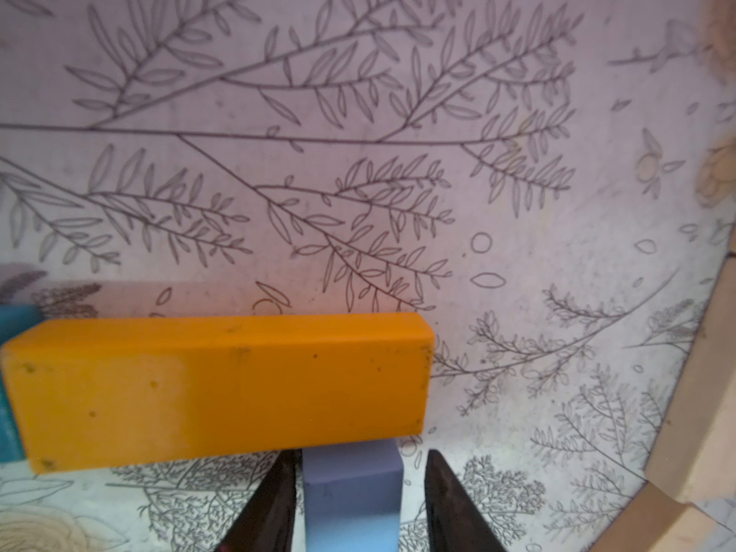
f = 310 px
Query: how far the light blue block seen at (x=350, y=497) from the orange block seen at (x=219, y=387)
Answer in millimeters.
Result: 41
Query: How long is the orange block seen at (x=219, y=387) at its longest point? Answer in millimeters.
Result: 89
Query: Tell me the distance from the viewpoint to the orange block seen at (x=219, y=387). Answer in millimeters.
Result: 68
